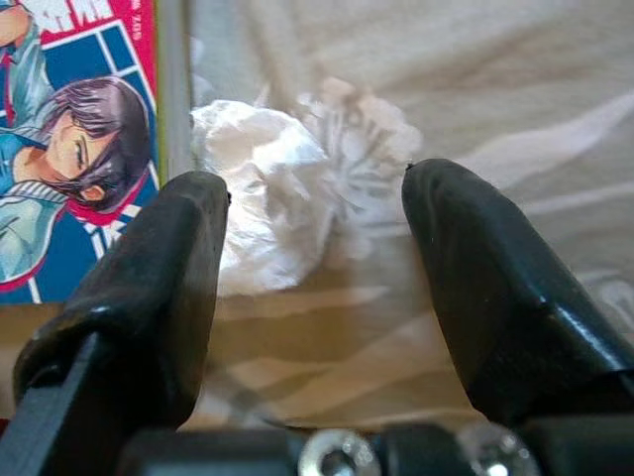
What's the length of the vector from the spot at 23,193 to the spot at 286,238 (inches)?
4 in

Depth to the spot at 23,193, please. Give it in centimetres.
15 cm

